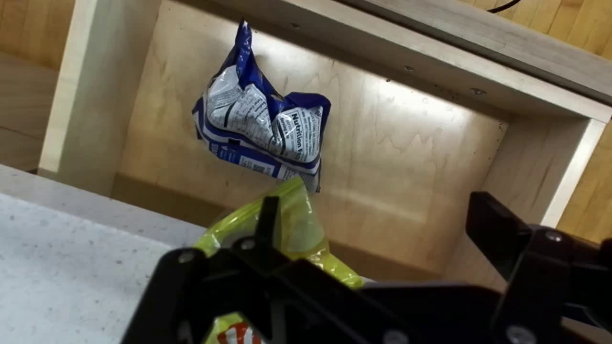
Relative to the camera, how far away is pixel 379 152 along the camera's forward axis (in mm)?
339

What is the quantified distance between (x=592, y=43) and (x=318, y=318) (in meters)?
1.305

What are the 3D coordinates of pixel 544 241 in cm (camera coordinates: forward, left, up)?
(10.6, -7.1, -2.2)

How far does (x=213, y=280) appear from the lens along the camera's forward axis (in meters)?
0.104

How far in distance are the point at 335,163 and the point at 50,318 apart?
9.46 inches

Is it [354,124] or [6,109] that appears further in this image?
[6,109]

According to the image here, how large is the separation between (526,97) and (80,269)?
306 mm

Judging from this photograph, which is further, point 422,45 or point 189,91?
point 189,91

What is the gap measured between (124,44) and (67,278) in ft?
0.585

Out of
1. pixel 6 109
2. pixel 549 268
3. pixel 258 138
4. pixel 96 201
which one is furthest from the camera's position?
pixel 6 109

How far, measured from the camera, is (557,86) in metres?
0.240

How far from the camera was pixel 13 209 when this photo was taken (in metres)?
0.182

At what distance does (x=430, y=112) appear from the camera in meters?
0.333

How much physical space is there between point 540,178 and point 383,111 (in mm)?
139

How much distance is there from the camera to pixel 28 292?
191 millimetres

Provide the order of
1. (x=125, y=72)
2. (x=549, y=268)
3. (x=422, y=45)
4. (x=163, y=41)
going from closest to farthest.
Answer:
(x=549, y=268), (x=422, y=45), (x=125, y=72), (x=163, y=41)

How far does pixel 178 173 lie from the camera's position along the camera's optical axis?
33.7 centimetres

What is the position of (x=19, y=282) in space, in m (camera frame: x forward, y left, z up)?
(0.189, 0.157, -0.062)

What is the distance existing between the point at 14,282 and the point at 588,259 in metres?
0.263

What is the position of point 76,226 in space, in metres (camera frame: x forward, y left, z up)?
(0.185, 0.123, -0.031)

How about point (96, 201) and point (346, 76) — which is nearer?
point (96, 201)

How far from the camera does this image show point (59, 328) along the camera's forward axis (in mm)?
195

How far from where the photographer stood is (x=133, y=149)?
331 millimetres
